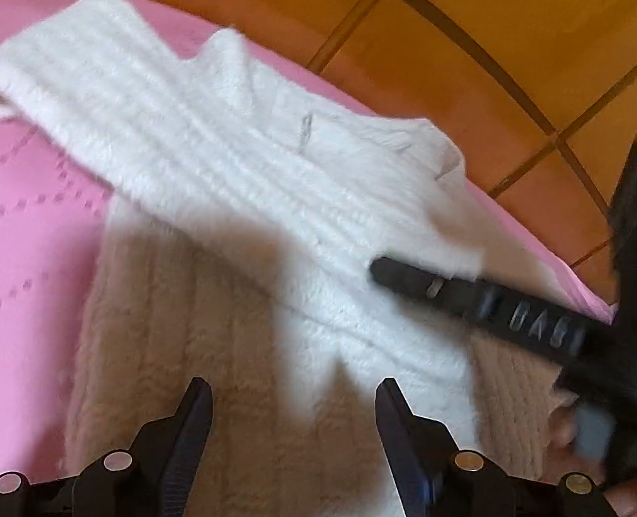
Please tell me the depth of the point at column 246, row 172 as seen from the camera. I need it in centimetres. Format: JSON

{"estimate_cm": 21.8}

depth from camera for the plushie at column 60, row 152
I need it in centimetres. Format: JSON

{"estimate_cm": null}

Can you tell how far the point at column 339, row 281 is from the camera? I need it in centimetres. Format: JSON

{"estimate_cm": 21.4}

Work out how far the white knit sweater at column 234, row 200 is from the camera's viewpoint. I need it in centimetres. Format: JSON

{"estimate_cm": 19.8}

